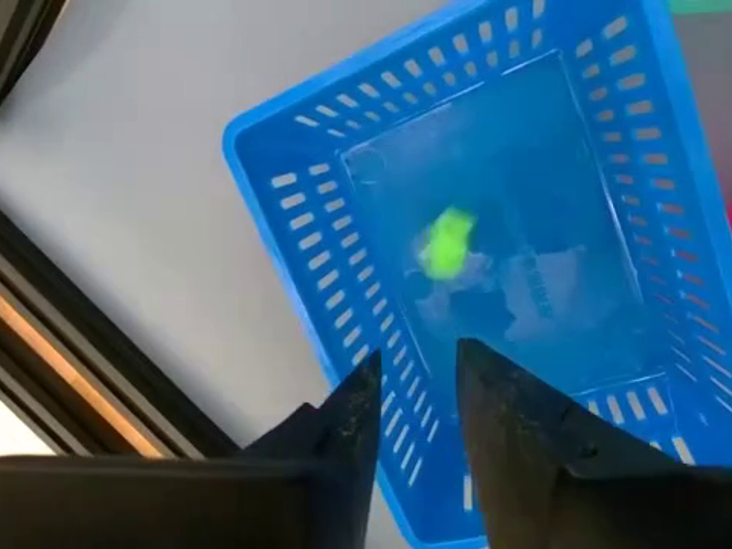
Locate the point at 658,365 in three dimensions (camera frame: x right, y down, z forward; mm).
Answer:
(108, 34, 182)

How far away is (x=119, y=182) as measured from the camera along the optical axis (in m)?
0.219

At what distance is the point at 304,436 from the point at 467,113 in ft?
0.468

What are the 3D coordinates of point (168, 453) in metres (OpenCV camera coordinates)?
(-0.096, 0.087, 0.237)

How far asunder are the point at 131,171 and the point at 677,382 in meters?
0.234

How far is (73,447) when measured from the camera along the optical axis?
0.250 metres

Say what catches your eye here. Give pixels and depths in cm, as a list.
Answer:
- blue bin [325, 229]: 17.1 cm

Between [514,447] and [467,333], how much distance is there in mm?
126

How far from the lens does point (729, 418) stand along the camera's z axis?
0.473 feet

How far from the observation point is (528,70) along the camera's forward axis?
166 mm

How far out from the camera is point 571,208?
17.5cm

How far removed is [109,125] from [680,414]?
0.252 meters

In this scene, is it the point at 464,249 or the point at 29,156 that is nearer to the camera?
the point at 464,249

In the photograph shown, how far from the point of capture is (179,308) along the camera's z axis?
0.230m

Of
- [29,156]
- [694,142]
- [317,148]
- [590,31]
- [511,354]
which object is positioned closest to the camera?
[694,142]

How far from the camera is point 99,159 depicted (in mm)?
217

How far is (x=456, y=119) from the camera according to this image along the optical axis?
176 millimetres

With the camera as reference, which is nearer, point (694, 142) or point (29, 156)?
point (694, 142)
